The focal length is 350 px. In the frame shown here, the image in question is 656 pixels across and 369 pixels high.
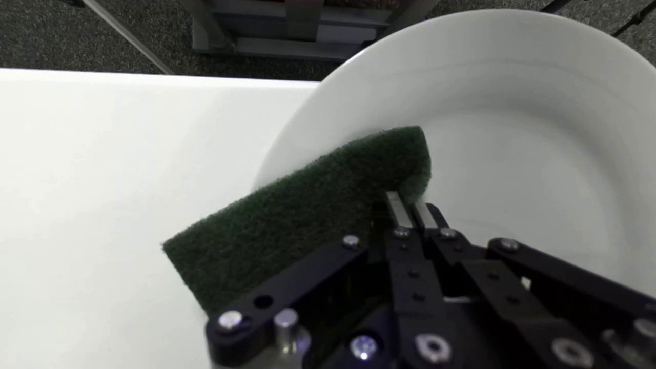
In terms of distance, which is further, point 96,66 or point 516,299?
point 96,66

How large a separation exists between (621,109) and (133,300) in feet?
0.833

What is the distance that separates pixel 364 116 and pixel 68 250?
157mm

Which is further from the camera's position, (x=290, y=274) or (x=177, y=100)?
(x=177, y=100)

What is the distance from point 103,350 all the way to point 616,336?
0.685ft

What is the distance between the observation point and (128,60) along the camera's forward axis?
3.285 feet

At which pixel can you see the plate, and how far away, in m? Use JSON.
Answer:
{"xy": [512, 169], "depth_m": 0.183}

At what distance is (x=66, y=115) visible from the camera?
16.6cm

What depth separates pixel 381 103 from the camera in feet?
0.538

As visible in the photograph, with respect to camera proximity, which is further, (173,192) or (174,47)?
(174,47)

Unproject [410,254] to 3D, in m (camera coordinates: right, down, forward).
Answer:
(0.028, 0.023, 0.112)

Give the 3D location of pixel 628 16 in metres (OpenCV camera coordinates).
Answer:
(0.954, -0.525, 1.098)

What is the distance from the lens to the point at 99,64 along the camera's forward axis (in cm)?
99.6

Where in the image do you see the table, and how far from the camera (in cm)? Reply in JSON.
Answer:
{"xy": [102, 195], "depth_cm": 17.0}

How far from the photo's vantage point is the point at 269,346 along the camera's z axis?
0.088m

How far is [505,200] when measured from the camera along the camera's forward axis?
0.185m

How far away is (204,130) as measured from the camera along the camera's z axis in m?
0.171

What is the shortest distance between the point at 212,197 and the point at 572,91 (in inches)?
7.14

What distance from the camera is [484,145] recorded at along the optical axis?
0.594ft
